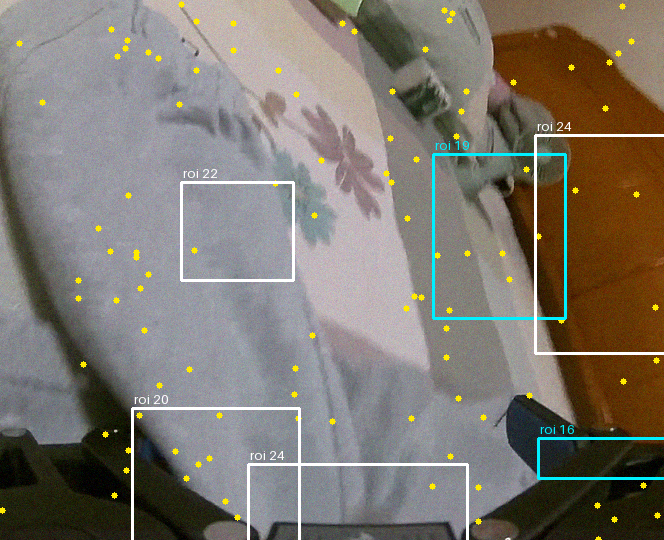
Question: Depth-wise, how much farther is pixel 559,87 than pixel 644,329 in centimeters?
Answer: 47.0

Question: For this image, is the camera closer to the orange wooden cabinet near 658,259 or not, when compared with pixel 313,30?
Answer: No

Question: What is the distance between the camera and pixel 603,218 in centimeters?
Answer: 103.4

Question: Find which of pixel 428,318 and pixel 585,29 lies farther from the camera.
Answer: pixel 585,29

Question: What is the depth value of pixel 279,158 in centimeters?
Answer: 27.6

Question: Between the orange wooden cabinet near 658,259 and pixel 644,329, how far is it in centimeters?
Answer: 19.8

